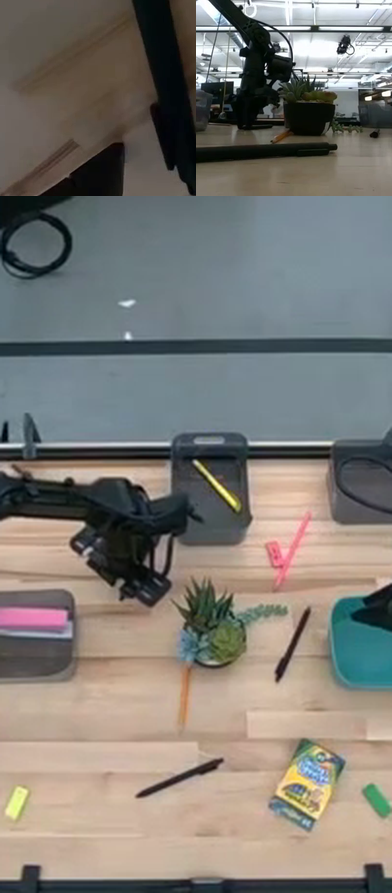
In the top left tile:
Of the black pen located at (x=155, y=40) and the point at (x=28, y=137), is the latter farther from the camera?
yes
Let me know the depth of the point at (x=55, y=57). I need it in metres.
0.089 metres.
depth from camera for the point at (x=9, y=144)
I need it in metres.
Around 0.107 metres.
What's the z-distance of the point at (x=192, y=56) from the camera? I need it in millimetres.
Close to 84 millimetres.
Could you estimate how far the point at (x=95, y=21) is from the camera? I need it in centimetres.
Close to 8.2 centimetres.
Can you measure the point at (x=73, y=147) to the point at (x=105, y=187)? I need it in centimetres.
Just about 3.4 centimetres.
